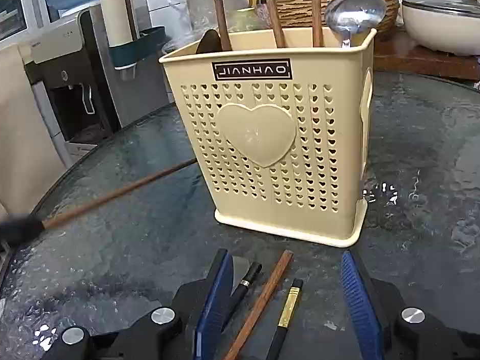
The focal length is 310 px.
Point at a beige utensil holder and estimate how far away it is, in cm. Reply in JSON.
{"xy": [276, 122], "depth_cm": 19.7}
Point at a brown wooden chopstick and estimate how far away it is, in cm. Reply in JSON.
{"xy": [276, 277], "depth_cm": 22.4}
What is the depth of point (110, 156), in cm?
43.6
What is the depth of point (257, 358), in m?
0.177
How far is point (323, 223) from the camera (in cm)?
24.2
